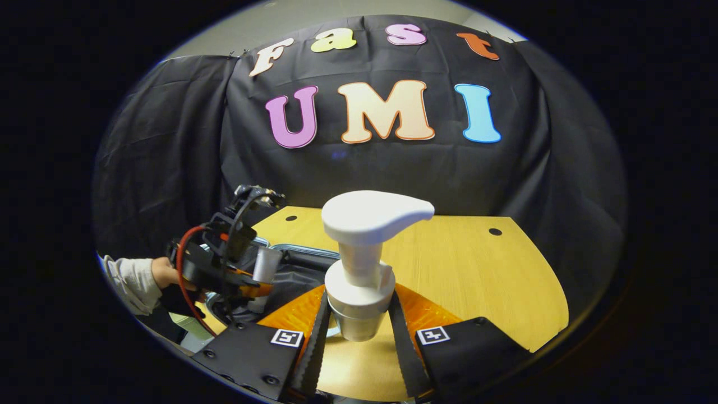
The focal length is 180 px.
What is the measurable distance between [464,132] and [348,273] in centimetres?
75.0

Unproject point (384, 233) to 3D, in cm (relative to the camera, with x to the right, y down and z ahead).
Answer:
(1.0, 1.3, 7.2)

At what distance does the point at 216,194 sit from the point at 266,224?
49.9 centimetres

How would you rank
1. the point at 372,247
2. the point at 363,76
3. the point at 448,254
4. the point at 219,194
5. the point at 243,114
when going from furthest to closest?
the point at 219,194 → the point at 243,114 → the point at 363,76 → the point at 448,254 → the point at 372,247

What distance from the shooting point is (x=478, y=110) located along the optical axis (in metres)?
0.520

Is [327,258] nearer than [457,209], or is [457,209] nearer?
[327,258]

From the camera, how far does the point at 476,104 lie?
0.509 meters

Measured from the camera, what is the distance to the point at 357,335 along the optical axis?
0.421 ft

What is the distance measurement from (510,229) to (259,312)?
892 millimetres

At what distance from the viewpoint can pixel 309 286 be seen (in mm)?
372

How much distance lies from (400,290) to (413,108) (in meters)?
0.738

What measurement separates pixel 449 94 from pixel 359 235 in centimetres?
82.5

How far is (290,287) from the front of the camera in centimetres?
36.1

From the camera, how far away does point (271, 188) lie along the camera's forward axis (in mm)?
876

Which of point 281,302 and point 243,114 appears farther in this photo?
point 243,114

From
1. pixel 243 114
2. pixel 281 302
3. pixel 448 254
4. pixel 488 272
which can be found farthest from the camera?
pixel 243 114

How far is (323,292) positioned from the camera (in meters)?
0.122

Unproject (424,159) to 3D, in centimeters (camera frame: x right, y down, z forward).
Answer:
(26.0, -21.2, 66.2)

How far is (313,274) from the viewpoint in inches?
16.30

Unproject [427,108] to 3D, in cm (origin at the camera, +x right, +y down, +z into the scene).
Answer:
(27.8, -45.6, 59.2)

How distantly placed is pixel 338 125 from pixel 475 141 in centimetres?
57.8

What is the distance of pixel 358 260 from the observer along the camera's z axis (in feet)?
0.268

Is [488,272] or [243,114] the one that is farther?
[243,114]
